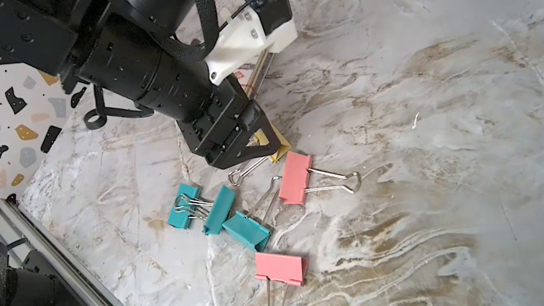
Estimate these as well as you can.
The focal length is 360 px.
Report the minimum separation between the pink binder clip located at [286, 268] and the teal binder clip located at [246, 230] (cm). 0.9 cm.
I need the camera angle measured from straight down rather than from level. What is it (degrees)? 40 deg.
